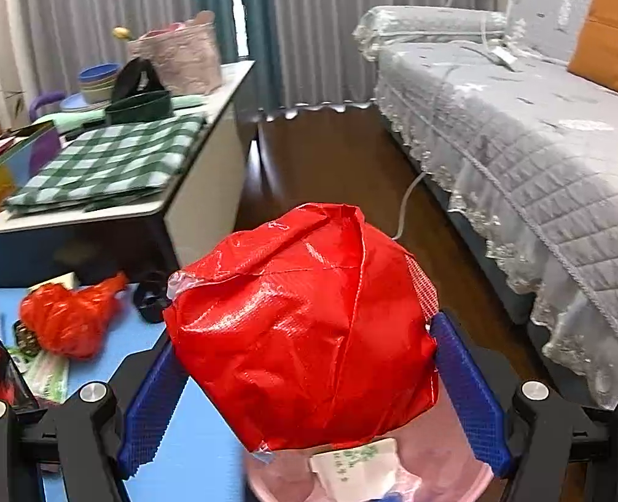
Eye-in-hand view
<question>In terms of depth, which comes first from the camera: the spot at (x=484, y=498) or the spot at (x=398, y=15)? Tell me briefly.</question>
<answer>It looks like the spot at (x=484, y=498) is nearer.</answer>
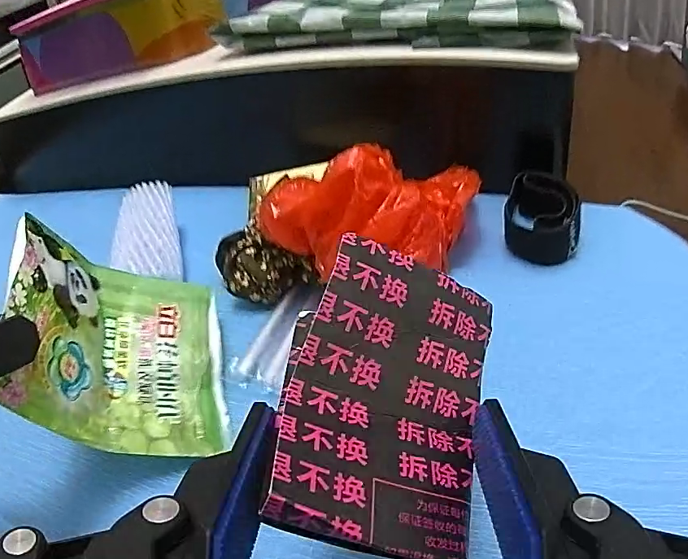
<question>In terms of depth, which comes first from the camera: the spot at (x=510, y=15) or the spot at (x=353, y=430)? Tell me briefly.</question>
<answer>It looks like the spot at (x=353, y=430) is nearer.</answer>
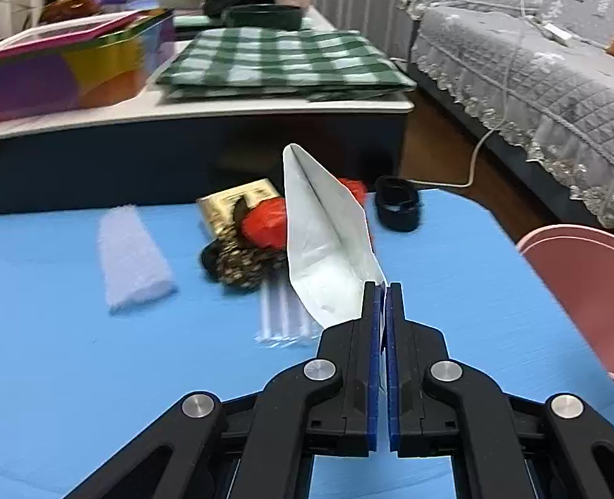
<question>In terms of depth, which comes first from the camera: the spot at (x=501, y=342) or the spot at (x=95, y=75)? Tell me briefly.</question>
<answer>It looks like the spot at (x=501, y=342) is nearer.</answer>
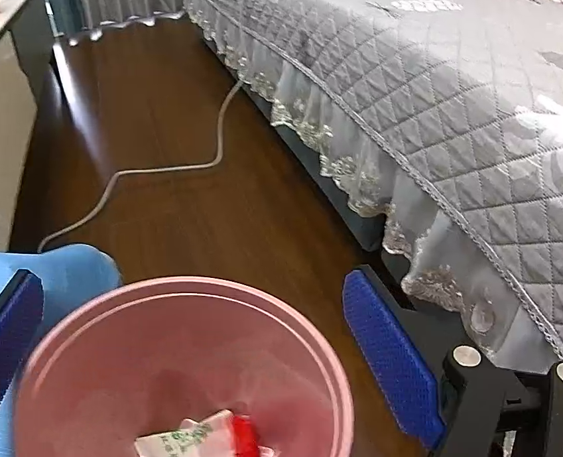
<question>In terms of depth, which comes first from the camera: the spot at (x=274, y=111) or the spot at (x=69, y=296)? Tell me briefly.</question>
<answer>It looks like the spot at (x=69, y=296) is nearer.</answer>
